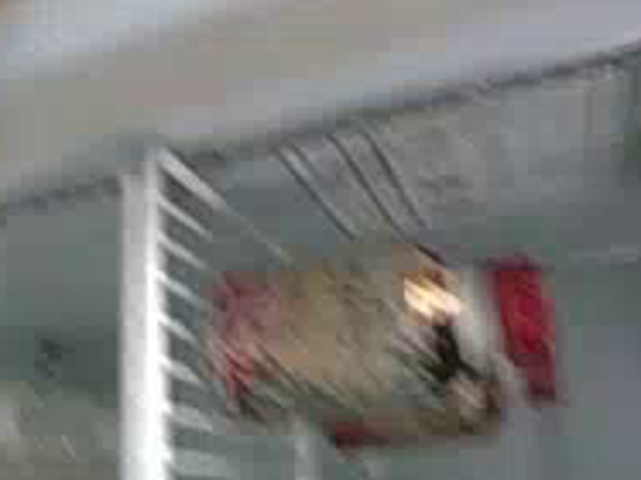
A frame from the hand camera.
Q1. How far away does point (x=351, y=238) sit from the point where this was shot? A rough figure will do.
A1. 46 centimetres

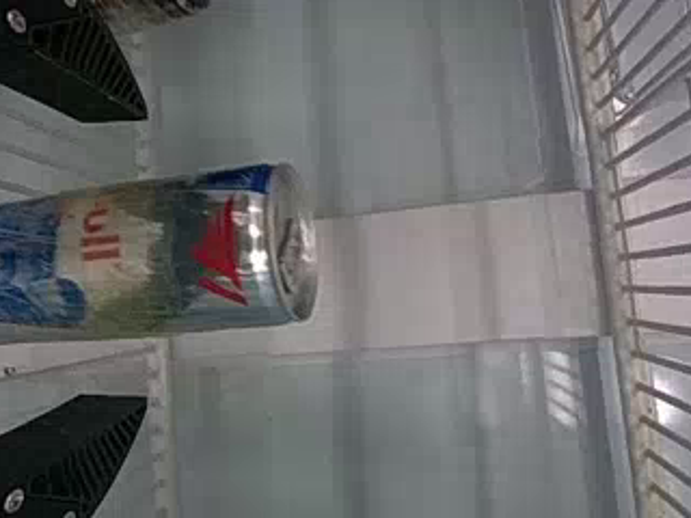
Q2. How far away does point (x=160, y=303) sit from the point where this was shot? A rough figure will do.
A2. 13 centimetres

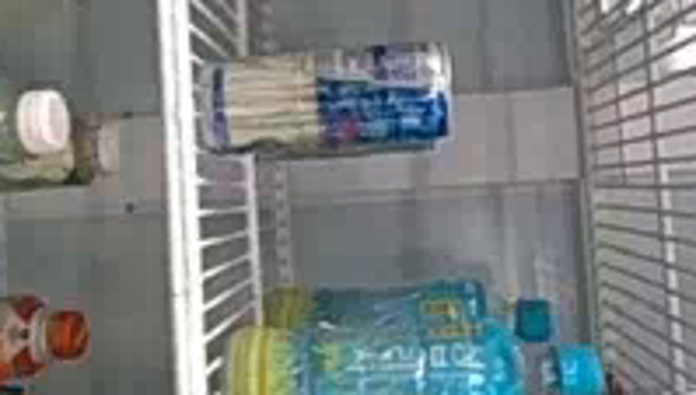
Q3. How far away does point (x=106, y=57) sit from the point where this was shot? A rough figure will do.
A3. 73 centimetres

